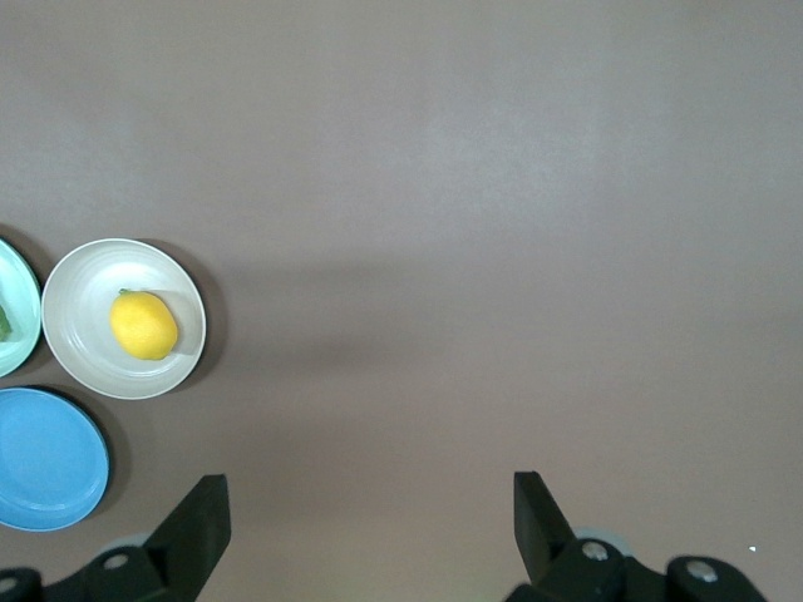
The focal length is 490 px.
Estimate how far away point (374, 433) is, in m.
0.621
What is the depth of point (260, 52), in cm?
53.8
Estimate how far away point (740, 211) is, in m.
0.560
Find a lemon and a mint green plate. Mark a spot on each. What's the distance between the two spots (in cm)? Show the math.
Lemon: at (141, 319), depth ≈ 53.9 cm
Mint green plate: at (20, 300), depth ≈ 58.1 cm
Offset across the image ≈ 17.1 cm
Depth offset = 58.1 - 53.9 = 4.2 cm
Straight-line distance = sqrt(offset across the image^2 + depth offset^2) = sqrt(17.1^2 + 4.2^2) = 17.6 cm
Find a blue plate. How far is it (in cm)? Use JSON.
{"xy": [54, 457], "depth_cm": 62.7}
